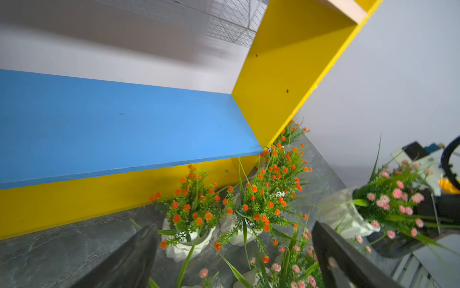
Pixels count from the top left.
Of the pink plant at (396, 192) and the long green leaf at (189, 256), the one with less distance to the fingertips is the long green leaf.
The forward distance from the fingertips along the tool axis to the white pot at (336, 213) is 17.6 centimetres.
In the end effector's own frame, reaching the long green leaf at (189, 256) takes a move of 5.2 centimetres to the left, 12.0 centimetres down and 5.5 centimetres forward.
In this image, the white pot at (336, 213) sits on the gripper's right.
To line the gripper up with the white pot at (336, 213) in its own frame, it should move 22.1 centimetres to the right and 19.0 centimetres down.
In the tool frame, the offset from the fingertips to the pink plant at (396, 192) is 27.5 centimetres to the right, 10.3 centimetres down and 14.0 centimetres forward.
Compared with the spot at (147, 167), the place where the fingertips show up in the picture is lower.
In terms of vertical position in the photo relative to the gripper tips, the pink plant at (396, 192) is further up.
